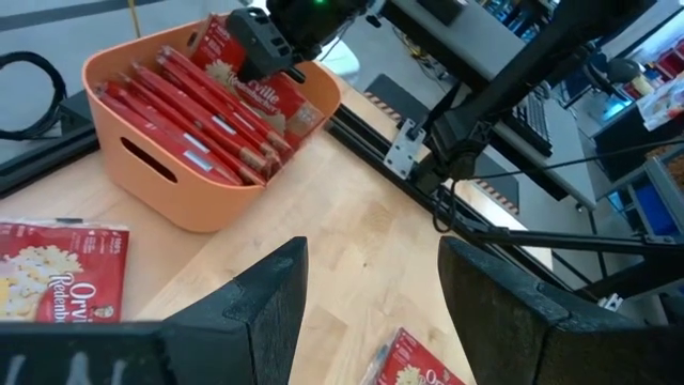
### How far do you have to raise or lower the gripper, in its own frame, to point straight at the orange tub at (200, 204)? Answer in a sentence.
The gripper's vertical error to the orange tub at (200, 204), expressed in its own frame, is 2.5 in down.

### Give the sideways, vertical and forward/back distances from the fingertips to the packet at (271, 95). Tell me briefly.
Looks like 3.7 in left, 1.1 in up and 12.2 in forward.

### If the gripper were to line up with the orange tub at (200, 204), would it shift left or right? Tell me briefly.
Going by the photo, left.

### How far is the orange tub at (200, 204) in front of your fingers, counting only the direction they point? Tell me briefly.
8.0 in ahead.

